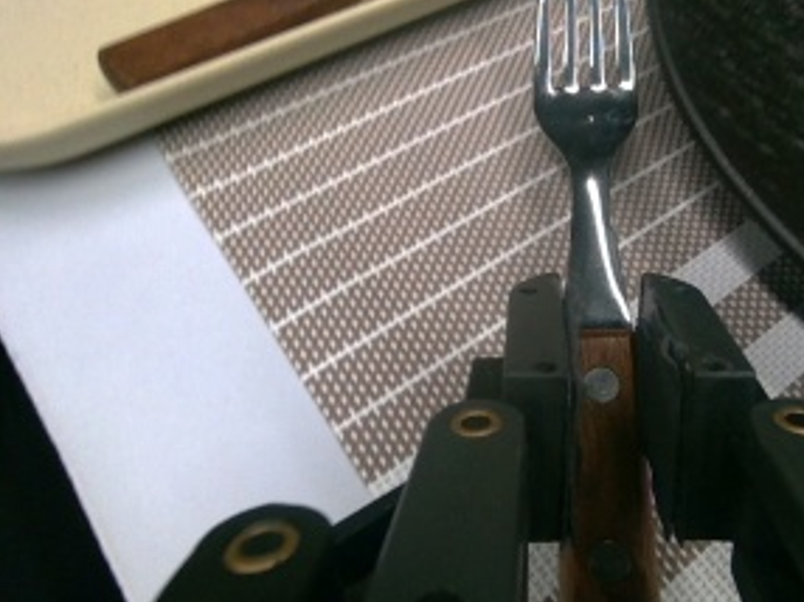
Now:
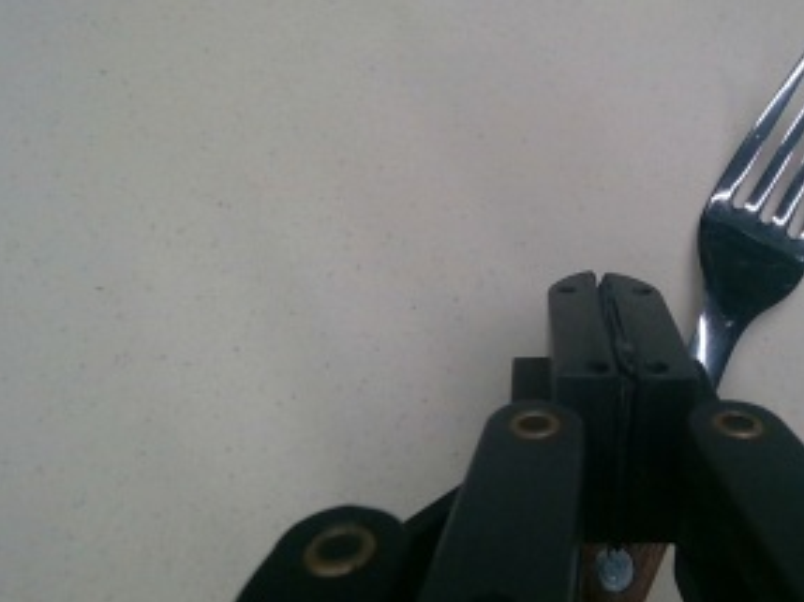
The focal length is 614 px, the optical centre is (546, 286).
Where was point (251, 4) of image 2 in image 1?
out of view
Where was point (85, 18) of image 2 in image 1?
out of view
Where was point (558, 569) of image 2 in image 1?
on the gripper
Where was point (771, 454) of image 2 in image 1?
on the gripper
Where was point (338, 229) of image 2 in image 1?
out of view
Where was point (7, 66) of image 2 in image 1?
out of view
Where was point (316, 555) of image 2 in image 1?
on the gripper
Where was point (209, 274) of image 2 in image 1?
out of view
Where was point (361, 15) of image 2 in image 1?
out of view
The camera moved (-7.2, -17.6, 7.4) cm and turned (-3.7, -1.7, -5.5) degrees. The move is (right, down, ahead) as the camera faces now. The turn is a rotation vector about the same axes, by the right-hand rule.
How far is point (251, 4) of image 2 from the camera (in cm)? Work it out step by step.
Match in image 1: out of view, so can't triangulate
Estimated depth ≈ 13.7 cm
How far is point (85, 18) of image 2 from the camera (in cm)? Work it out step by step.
Match in image 1: out of view, so can't triangulate
Estimated depth ≈ 13.1 cm
